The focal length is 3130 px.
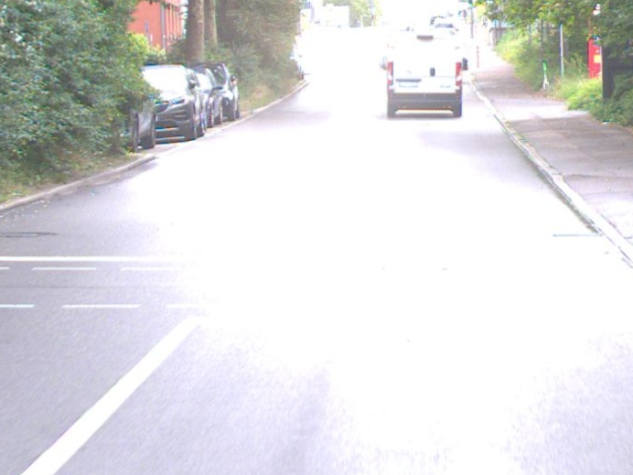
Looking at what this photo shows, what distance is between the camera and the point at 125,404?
14948mm

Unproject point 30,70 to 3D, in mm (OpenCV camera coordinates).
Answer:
(-3382, -1956, 37218)

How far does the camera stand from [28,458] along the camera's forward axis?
1263cm

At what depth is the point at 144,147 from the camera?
173 ft

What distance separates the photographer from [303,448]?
13308mm

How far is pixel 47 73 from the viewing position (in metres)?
37.6

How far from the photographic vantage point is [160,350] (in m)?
17.7

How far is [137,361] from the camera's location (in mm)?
17115

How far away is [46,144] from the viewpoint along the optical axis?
125 ft

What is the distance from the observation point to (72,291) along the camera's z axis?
74.1 ft

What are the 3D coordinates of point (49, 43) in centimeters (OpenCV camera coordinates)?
(-320, -231, 3776)
